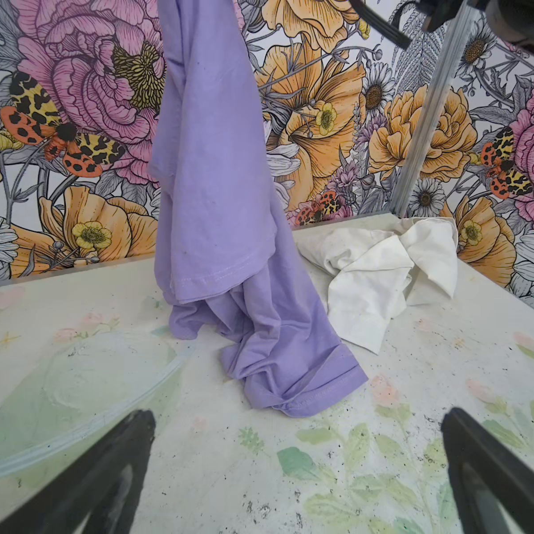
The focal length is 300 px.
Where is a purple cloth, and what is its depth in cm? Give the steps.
Pixel: (230, 273)
Opposite edges: (166, 66), (291, 415)
Size in pixels = sqrt((291 - 166)^2 + (415 - 66)^2) = 371 px
Actual size: about 38.7 cm
Depth = focal length * actual size / size in pixels = 300 * 38.7 / 371 = 31.3 cm
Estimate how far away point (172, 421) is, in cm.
36.6
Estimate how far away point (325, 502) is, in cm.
32.3
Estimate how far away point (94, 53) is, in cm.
44.1
